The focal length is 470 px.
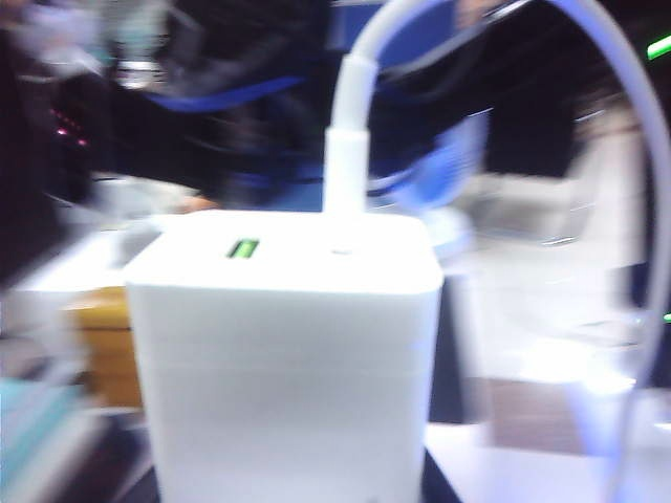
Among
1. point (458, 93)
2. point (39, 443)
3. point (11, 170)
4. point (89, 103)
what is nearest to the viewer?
point (89, 103)

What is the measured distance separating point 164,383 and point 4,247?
46.3 centimetres

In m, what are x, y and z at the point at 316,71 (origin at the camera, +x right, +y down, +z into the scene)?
(-0.016, -0.101, 0.266)

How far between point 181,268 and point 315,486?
3.9 centimetres

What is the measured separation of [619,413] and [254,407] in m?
0.543

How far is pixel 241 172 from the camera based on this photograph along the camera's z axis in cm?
24.7

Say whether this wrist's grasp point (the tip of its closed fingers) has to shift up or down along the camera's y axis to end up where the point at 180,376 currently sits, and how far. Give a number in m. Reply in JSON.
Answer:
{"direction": "up", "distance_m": 0.021}

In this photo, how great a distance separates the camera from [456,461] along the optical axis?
1.498ft

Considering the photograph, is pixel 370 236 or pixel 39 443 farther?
pixel 39 443

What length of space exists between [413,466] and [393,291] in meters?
0.032

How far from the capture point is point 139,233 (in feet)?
1.969

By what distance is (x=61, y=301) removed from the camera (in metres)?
0.549

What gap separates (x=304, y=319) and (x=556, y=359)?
59.2cm

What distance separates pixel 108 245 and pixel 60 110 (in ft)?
1.519

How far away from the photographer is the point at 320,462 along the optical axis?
7.2 cm

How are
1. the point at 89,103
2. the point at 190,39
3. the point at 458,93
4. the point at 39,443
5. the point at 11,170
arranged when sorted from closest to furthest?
1. the point at 190,39
2. the point at 89,103
3. the point at 458,93
4. the point at 39,443
5. the point at 11,170

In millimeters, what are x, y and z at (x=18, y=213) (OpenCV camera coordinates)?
(-306, -37, 448)

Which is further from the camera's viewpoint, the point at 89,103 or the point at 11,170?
the point at 11,170

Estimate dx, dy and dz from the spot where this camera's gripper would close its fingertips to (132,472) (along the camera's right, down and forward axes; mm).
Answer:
(-187, 165, 348)

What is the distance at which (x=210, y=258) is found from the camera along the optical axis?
67 mm

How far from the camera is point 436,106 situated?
31.1 cm

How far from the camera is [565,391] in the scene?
1.731 ft

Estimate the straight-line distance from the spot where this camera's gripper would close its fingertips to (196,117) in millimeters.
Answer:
185

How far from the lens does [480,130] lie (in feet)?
1.052

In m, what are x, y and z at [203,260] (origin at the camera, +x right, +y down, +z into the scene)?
(-0.020, 0.001, 0.067)

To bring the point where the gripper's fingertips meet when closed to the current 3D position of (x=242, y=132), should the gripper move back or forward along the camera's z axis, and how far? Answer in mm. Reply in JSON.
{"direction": "forward", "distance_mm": 143}

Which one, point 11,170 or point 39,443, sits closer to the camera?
point 39,443
